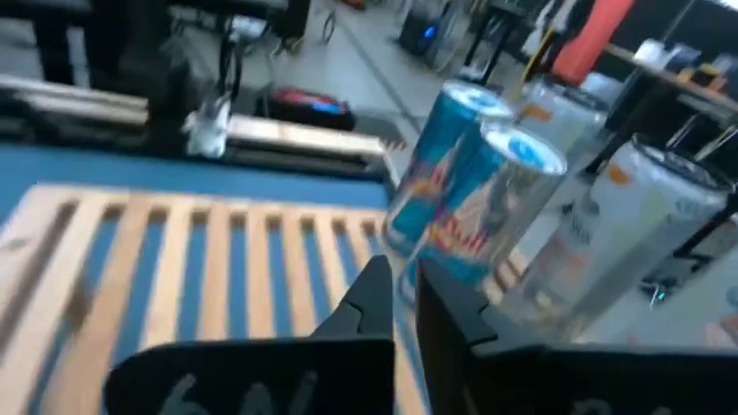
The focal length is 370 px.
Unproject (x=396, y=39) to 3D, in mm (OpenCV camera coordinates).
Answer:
(320, -2354, 5145)

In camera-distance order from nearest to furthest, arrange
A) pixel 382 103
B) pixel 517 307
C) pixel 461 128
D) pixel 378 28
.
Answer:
pixel 461 128
pixel 517 307
pixel 382 103
pixel 378 28

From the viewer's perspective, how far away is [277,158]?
2.091ft

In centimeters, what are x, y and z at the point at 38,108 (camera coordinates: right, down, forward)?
(-44.4, -13.3, 48.7)

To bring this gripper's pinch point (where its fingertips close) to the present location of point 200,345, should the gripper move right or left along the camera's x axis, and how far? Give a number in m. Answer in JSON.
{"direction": "left", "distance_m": 0.027}

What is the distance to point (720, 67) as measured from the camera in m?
3.26

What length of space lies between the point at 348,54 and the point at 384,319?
13.934ft

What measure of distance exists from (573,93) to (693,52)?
4441 millimetres

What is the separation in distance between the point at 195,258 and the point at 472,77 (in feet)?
14.91

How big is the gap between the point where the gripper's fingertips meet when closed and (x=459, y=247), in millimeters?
120

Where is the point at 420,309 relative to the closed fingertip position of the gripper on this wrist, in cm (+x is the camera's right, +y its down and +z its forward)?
(0.2, 0.7, -1.4)

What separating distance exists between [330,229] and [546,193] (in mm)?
170

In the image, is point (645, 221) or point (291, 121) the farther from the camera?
point (291, 121)

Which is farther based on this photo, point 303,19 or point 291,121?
point 303,19

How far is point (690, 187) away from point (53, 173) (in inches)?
25.01

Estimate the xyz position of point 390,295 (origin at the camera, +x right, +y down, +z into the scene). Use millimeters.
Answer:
(4, 18, 78)

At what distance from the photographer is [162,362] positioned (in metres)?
0.04

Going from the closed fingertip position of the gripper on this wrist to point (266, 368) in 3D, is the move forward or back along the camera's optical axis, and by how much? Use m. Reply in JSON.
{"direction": "back", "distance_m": 0.074}

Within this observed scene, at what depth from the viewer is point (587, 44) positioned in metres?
4.45

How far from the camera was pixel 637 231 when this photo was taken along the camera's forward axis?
0.20 meters

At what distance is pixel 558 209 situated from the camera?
110.66 inches

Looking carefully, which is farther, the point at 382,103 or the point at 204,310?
the point at 382,103

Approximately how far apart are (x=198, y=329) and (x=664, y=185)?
0.858 ft

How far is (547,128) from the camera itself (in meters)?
0.26

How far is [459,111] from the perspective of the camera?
9.56 inches

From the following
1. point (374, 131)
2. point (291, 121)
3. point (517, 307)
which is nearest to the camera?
point (517, 307)

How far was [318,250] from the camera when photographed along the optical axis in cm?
28.8
